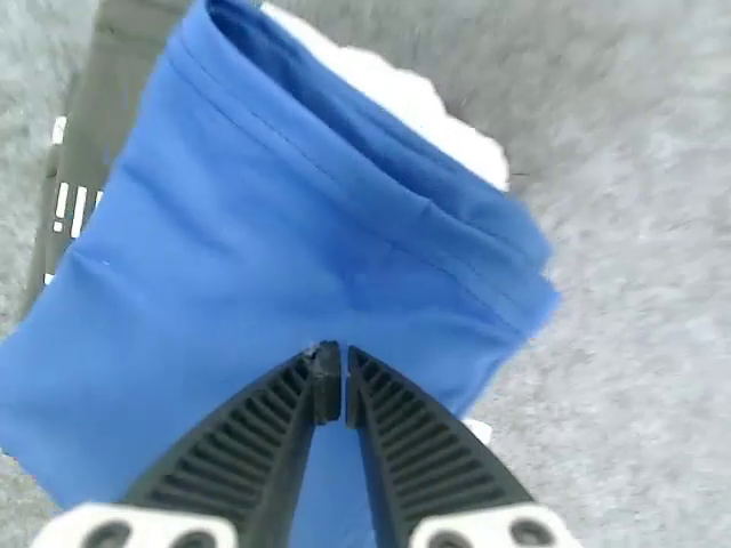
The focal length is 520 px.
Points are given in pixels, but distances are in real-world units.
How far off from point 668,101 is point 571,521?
0.736 ft

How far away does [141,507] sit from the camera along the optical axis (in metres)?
0.077

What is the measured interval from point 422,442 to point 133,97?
0.166 m

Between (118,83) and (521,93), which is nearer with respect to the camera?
(118,83)

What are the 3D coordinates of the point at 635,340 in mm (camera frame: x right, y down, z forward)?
(143, 37, 271)

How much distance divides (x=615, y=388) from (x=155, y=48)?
0.268 metres

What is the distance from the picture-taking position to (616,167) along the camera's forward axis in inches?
9.92

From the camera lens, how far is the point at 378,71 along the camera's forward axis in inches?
8.50

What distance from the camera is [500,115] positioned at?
0.238 m

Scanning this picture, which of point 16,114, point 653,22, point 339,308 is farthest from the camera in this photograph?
point 653,22

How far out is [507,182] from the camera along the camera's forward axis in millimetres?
245

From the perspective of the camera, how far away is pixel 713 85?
0.827 ft

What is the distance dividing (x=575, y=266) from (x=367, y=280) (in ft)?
0.428

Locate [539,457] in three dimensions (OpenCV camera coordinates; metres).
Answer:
(0.094, 0.099, 0.274)

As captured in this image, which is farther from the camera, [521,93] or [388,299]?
[521,93]

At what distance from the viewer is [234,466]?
9.0 cm

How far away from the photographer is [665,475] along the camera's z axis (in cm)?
28.9

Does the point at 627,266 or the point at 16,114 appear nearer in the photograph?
the point at 16,114

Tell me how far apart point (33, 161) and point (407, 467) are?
0.201 metres

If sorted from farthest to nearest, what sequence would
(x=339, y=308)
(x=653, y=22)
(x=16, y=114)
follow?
1. (x=653, y=22)
2. (x=16, y=114)
3. (x=339, y=308)

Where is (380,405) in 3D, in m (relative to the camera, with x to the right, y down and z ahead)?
(0.004, 0.029, 0.111)

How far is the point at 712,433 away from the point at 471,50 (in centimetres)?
24.7

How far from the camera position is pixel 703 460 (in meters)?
0.291
